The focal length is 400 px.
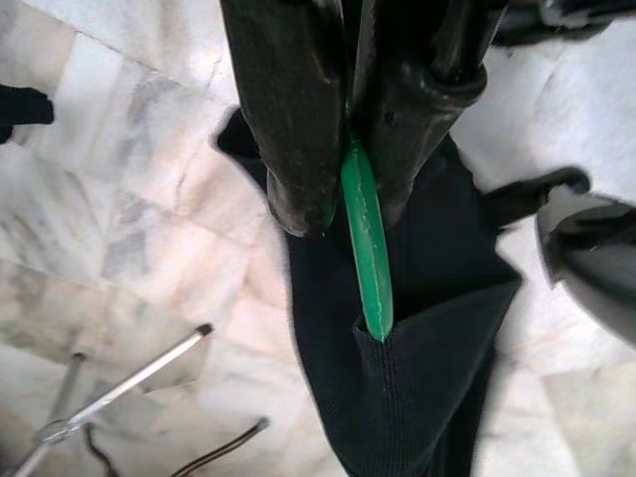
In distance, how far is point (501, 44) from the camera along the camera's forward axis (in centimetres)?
60.3

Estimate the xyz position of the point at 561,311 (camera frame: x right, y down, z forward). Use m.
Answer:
(0.462, 0.124, 0.740)

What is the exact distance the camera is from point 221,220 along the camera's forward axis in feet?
2.759

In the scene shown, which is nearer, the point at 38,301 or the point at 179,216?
the point at 179,216

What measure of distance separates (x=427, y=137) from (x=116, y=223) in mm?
965

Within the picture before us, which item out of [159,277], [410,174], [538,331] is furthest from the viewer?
[159,277]

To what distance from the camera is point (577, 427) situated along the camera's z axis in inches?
32.78

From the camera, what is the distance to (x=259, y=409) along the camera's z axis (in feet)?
3.326

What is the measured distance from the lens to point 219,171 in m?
0.802

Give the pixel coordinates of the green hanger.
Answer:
[365,249]

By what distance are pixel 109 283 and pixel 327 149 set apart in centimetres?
104.7

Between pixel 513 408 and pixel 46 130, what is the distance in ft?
3.860

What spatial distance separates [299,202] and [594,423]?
3.349ft

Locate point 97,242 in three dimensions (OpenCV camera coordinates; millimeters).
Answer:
(-520, -7, 933)

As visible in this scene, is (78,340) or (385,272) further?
(78,340)

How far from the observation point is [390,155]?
6.7cm

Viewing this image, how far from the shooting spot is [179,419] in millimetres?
1090

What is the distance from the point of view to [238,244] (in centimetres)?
85.4
